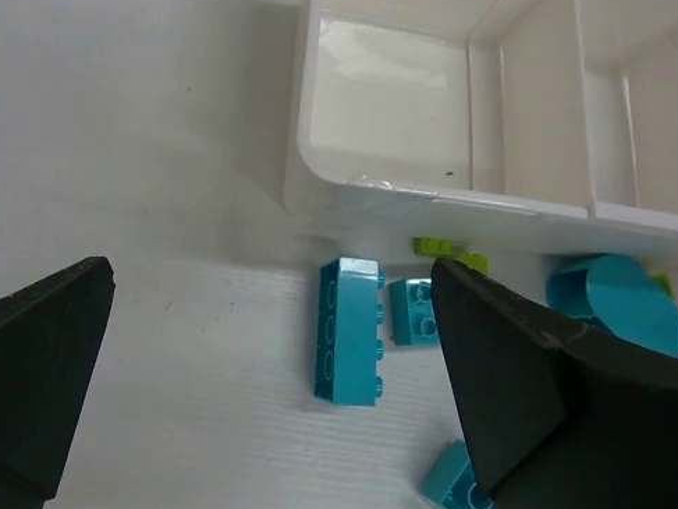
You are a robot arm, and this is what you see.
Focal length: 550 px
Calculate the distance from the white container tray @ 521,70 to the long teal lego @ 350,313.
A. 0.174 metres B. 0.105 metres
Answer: A
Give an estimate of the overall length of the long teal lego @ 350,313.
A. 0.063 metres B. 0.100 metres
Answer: A
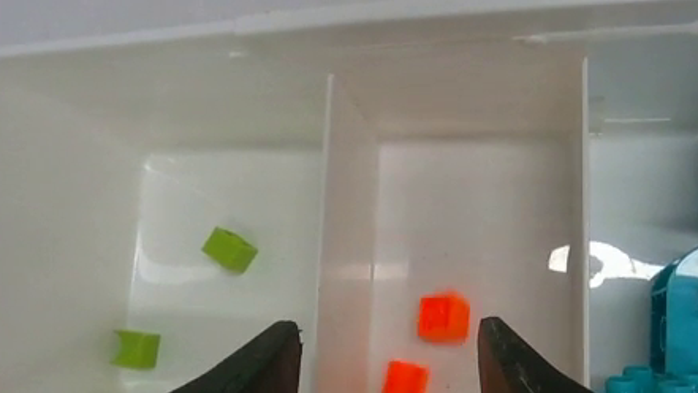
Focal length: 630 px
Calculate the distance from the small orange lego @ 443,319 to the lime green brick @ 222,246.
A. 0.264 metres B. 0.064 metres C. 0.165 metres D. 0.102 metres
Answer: D
